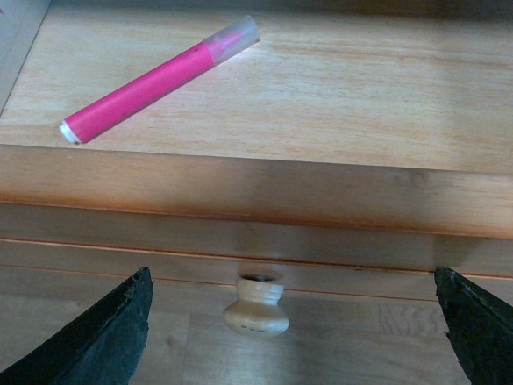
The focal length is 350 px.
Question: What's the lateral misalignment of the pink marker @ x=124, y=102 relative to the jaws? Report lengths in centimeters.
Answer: left 8.3 cm

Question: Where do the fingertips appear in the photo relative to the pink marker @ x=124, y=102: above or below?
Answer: below

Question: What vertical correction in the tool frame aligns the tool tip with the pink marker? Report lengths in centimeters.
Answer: up 2.0 cm

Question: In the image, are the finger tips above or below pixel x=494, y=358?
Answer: above

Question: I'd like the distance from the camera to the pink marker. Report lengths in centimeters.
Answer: 19.1 cm

